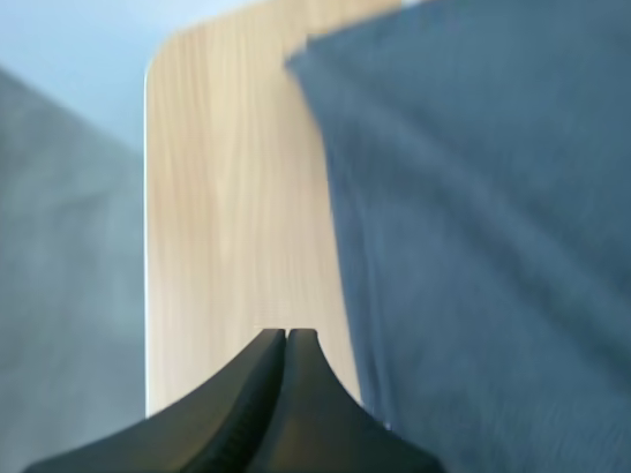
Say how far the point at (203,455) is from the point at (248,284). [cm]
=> 22.6 centimeters
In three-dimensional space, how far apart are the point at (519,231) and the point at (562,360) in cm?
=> 7.0 centimeters
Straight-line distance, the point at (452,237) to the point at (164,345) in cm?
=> 19.2 centimeters
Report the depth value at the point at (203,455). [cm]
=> 6.0 centimeters
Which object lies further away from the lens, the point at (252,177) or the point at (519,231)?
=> the point at (252,177)
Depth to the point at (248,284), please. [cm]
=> 28.5 centimeters
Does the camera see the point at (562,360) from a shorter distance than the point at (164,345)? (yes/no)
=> yes
